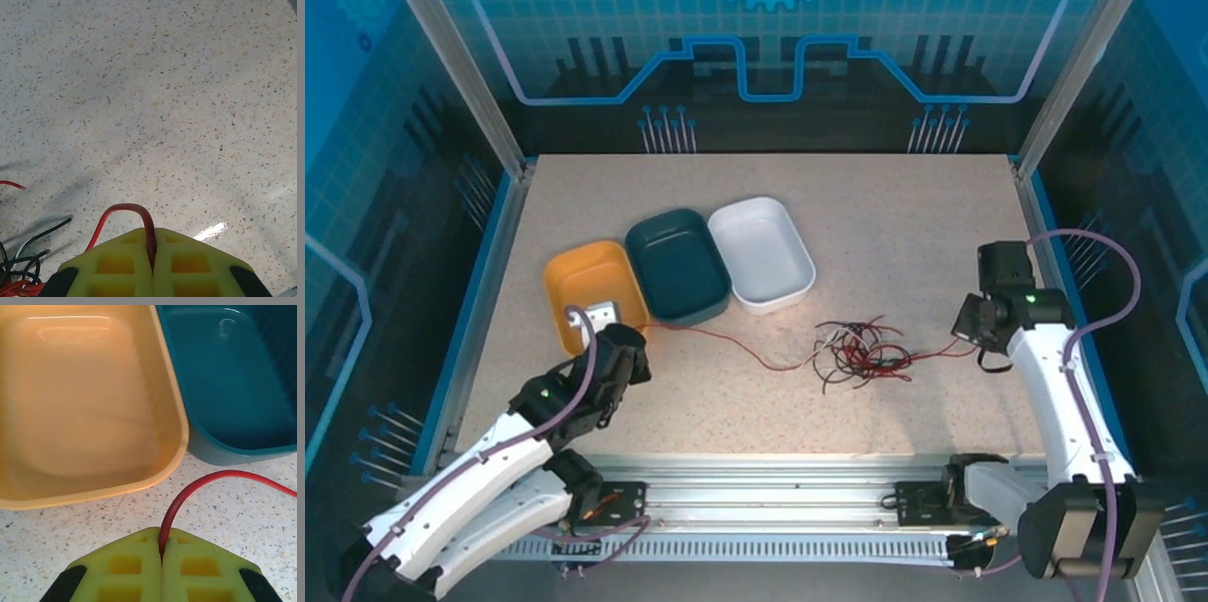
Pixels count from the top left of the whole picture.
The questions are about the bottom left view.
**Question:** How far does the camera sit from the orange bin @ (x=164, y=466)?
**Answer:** 17.5cm

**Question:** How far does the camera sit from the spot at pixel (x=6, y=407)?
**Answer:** 23.2cm

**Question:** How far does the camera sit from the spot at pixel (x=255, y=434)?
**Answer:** 26.1cm

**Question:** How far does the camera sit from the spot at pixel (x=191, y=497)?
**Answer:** 23.3cm

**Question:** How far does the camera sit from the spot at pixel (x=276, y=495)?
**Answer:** 24.5cm

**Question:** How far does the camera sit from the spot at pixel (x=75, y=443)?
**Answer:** 23.4cm

